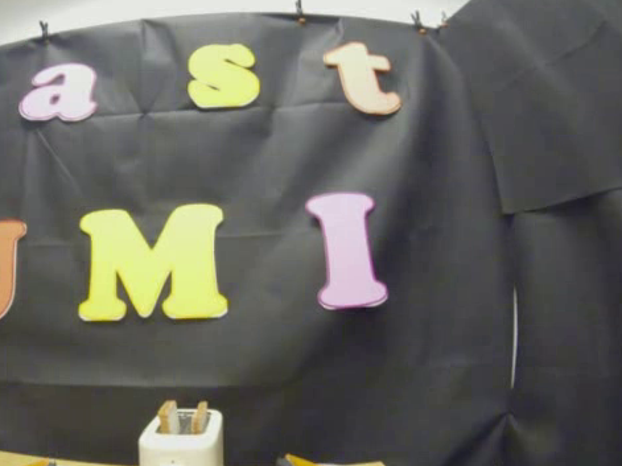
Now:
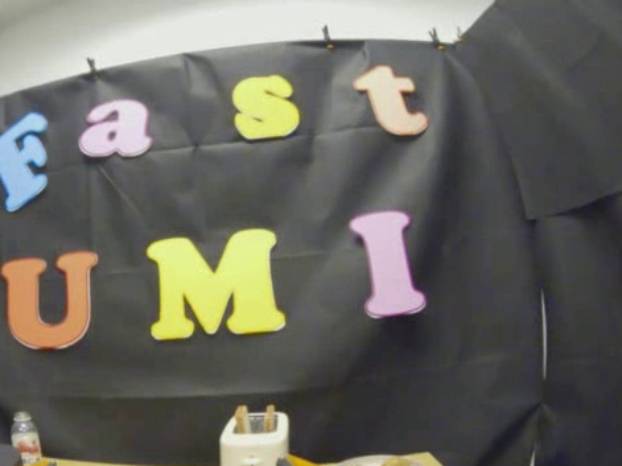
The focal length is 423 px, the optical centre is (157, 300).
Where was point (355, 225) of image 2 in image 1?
[313, 205]
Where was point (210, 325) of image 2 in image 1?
[144, 307]
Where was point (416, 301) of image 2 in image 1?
[377, 293]
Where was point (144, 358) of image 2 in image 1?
[71, 341]
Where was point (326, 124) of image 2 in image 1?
[289, 98]
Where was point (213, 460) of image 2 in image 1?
[133, 461]
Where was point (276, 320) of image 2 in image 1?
[218, 305]
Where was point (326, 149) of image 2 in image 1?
[287, 124]
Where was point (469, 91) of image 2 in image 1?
[450, 77]
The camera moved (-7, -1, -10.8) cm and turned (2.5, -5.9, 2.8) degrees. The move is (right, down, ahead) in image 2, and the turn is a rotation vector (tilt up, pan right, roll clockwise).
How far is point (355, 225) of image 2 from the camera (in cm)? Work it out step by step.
In image 1: (313, 205)
Lens distortion: too large to triangulate
Estimated depth ≈ 102.9 cm
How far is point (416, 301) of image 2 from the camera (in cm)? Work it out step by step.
In image 1: (377, 293)
Lens distortion: too large to triangulate
Estimated depth ≈ 95.0 cm
